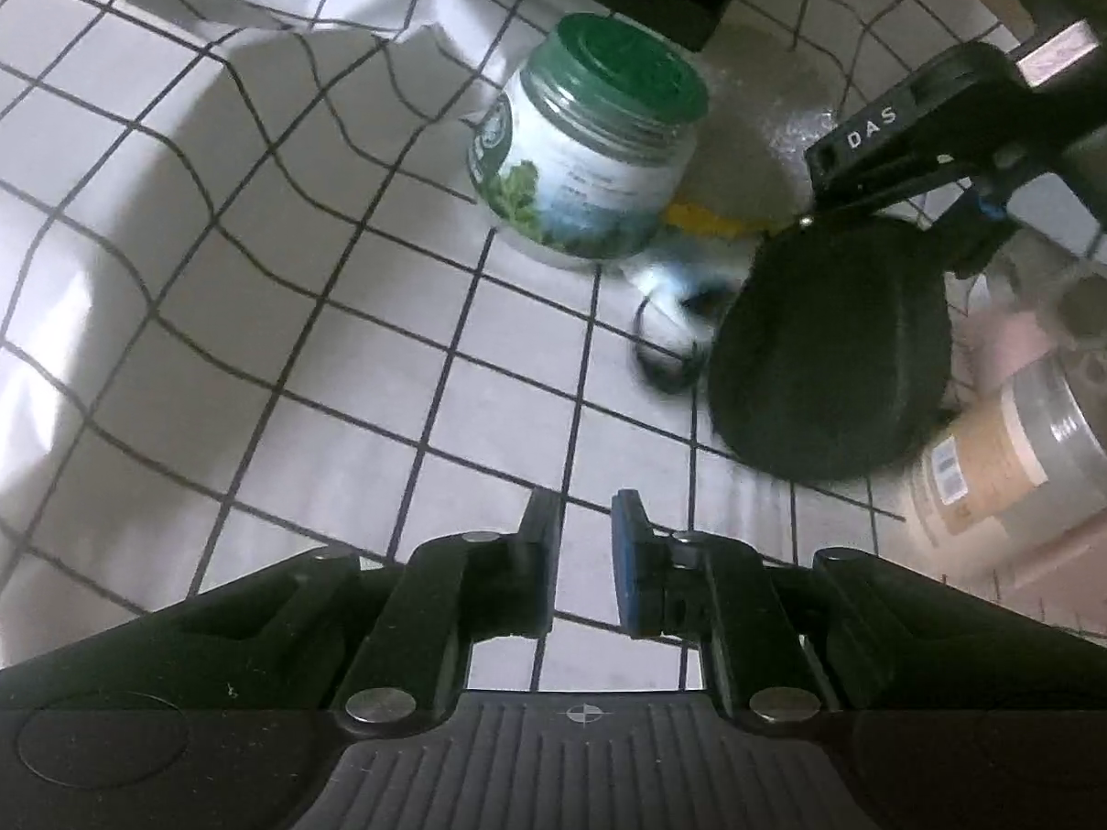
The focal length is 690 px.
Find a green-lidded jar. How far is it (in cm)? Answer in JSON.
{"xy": [588, 148], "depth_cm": 22.8}
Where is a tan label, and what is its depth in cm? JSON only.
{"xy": [1022, 454], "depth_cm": 23.0}
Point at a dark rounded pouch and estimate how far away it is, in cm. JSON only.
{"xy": [831, 349], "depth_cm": 24.4}
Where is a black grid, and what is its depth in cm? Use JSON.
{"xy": [120, 176], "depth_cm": 16.0}
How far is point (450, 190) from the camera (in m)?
0.274
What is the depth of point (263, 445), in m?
0.177
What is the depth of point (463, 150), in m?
0.286
